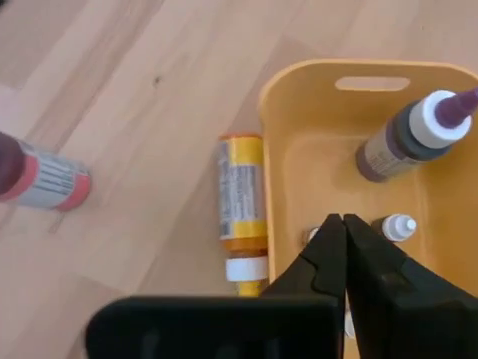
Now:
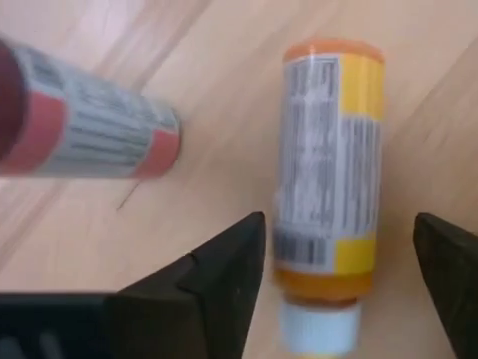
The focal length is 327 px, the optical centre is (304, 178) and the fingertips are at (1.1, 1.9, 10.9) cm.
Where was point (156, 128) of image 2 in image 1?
[76, 173]
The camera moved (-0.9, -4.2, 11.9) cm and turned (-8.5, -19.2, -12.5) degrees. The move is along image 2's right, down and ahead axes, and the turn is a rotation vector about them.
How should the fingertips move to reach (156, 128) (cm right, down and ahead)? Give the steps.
Match in image 1: (76, 173)
Lens distortion: small
Without the rotation = (76, 173) rotated by (8.5, 19.2, 12.5) degrees = (219, 96)
Disparity in x = 219 − 156 = 63 px
Pixels from centre = 219 − 304 = -85 px
Depth = (focal length × move right − pixels from centre × move ahead) ÷ disparity = (327 × (-0.9) − (-85) × 11.9) ÷ 63 = (-294.3 − (-1011.5)) ÷ 63 = 717.2 ÷ 63 = 11.4 cm
Right of the camera = (x − centre x) × depth ÷ focal length = (156 − 304) × 11.4 ÷ 327 = -5.2 cm
Down from the camera = (y − centre y) × depth ÷ focal length = (128 − 178) × 11.4 ÷ 327 = -1.7 cm
From the fingertips = (right, down, depth) − fingertips = (-5.2, -1.7, 11.4) − (1.1, 1.9, 10.9) = (-6.3, -3.6, 0.5) cm
Between the fingers? no
